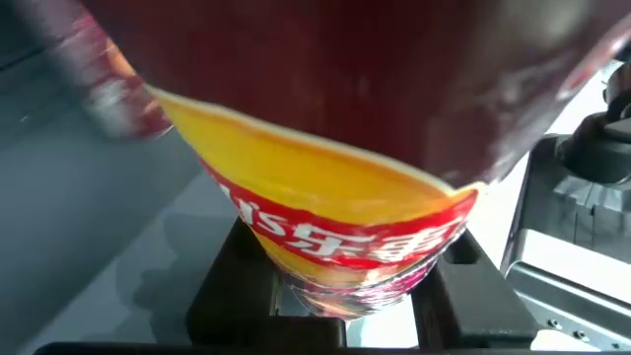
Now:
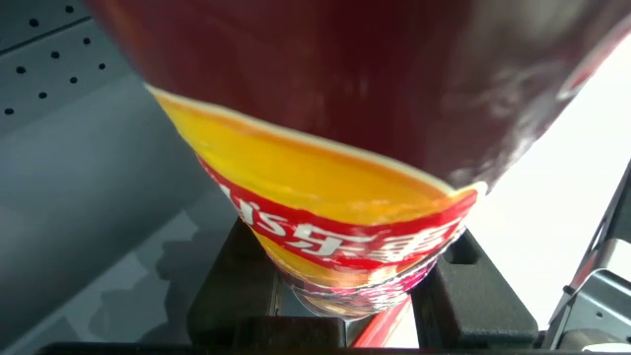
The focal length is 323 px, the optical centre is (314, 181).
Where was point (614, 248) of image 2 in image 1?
[525, 238]
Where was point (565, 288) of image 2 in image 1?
hidden
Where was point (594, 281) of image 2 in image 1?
[513, 273]
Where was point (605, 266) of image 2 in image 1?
[521, 258]
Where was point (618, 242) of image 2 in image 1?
[528, 232]
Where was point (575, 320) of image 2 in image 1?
hidden
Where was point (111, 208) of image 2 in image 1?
out of view
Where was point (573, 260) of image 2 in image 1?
[496, 255]
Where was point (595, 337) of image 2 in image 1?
hidden
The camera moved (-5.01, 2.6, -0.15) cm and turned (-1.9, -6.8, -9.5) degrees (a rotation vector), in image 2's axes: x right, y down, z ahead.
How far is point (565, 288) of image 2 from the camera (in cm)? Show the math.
In image 1: hidden, so can't triangulate
Estimated depth ≈ 36.3 cm
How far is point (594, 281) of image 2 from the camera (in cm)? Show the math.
In image 1: (513, 273)
Lens distortion: small
Without the rotation = (513, 273) rotated by (1.9, 6.8, 9.5) degrees = (548, 306)
Disparity in x = 548 - 594 = -46 px
Pixels from centre = 548 - 314 = 234 px
Depth = (focal length × move right - pixels from centre × move ahead) / disparity = (323 × (-5.01) - 234 × (-0.15)) / (-46) = (-1618.23 - (-35.1)) / (-46) = -1583.13 / (-46) = 34.4 cm
